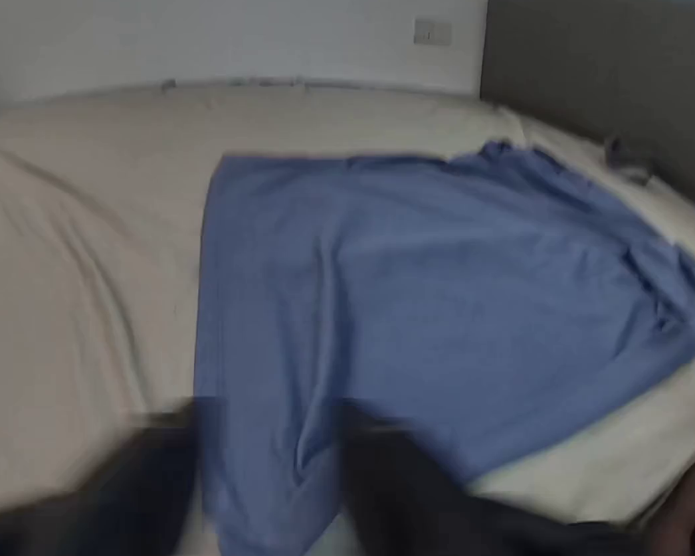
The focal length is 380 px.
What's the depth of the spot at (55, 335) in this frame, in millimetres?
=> approx. 225 millimetres
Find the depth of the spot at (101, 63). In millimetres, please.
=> approx. 1047 millimetres
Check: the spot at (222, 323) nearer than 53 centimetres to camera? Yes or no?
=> yes
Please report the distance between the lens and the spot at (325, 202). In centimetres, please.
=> approx. 44.5 centimetres
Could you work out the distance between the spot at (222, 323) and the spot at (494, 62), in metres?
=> approx. 1.583 metres
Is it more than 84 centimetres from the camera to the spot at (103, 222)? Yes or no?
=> no
